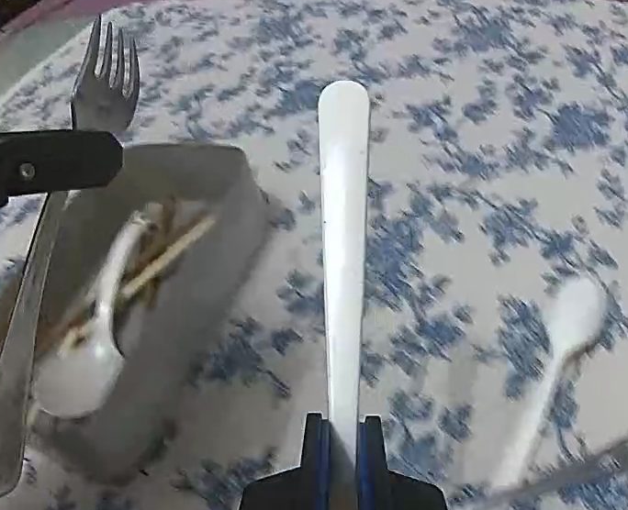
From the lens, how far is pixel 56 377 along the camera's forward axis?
0.306 metres

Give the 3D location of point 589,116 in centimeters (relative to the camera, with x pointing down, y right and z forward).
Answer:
(-11.0, 21.0, 39.0)

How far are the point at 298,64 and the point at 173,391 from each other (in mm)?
356

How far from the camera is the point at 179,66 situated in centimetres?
59.0

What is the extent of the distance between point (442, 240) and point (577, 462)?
0.156m

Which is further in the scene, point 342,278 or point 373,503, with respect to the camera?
point 342,278

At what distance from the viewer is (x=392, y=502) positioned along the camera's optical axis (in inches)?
3.51

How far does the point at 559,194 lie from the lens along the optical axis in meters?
0.340

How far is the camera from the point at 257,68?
54.3 cm

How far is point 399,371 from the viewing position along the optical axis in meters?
0.278

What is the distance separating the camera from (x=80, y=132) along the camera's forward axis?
0.556ft

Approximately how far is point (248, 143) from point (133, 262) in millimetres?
146

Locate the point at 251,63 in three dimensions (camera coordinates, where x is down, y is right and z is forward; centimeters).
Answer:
(-19.5, -6.5, 55.2)

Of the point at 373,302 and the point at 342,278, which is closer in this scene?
the point at 342,278

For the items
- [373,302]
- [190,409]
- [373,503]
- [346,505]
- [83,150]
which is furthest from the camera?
[373,302]

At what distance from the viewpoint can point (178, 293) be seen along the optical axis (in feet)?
0.935

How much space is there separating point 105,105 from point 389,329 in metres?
0.184
